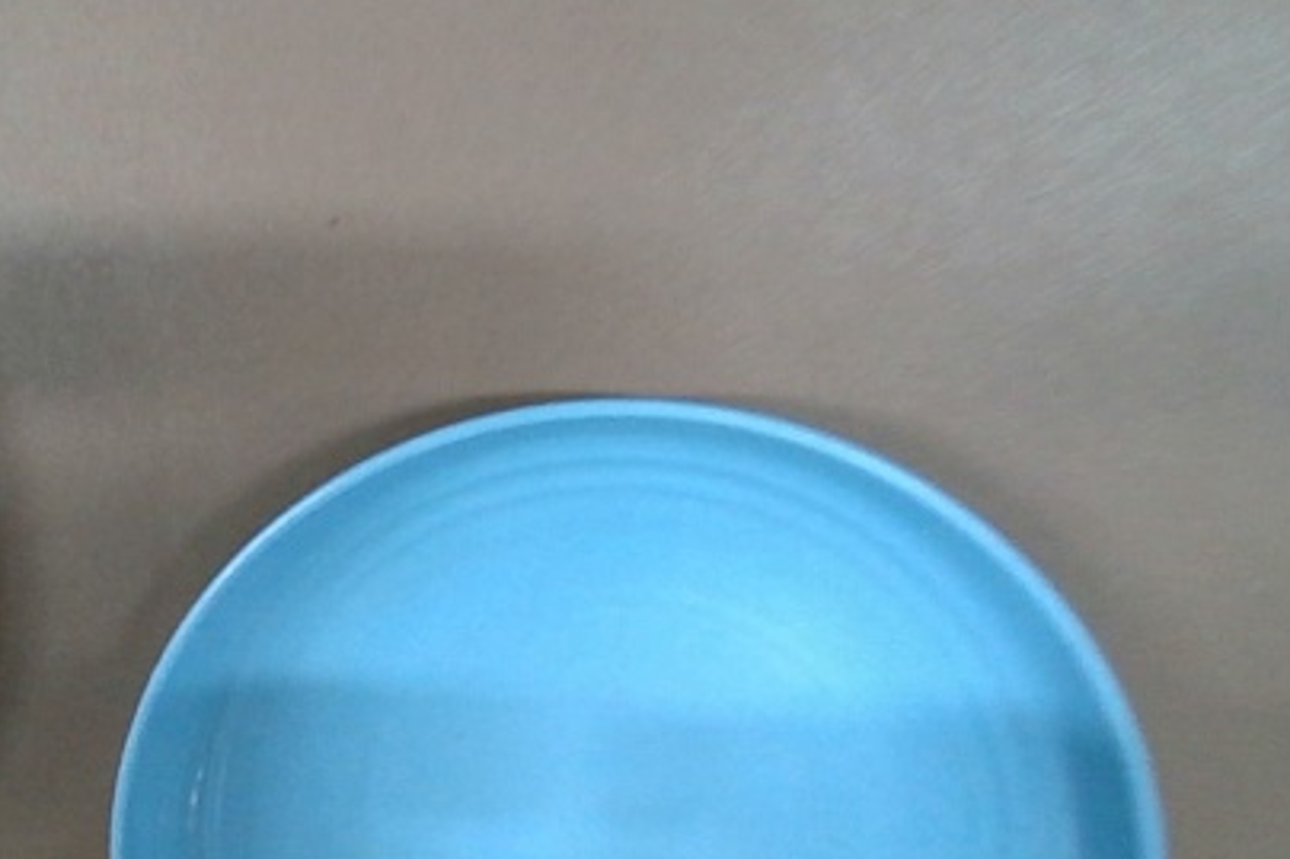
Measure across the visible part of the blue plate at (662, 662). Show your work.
Actual size ≈ 18.1 cm
Edge pixels: (177, 633), (1164, 855)
Size in the image = sqrt((1164 - 177)^2 + (855 - 633)^2) = 1012 px
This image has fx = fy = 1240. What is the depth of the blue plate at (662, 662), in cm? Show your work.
Distance from the camera = focal length * actual size / size in the image = 1240 * 18.1 / 1012 = 22.2 cm
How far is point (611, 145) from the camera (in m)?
0.224
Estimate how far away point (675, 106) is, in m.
0.222
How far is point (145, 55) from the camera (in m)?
0.229
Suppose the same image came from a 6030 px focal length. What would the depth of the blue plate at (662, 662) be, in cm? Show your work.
Distance from the camera = focal length * actual size / size in the image = 6030 * 18.1 / 1012 = 107.8 cm
